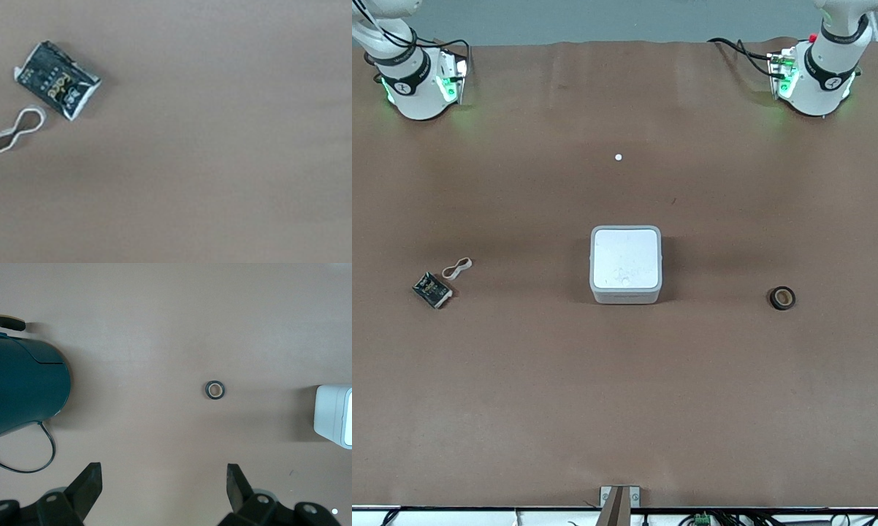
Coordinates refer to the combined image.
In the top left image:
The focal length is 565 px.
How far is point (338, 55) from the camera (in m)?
0.61
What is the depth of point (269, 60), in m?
0.61
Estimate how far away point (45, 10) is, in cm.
61.0
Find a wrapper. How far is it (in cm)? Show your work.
Location: (57, 80)
Endpoints: (27, 58), (86, 101)
Apparent size = √((86 - 27)² + (101 - 58)²) = 73 px
Physical size ≈ 7.7 cm
Depth = focal length × physical size / apparent size = 565 × 7.7 / 73 = 59.6 cm
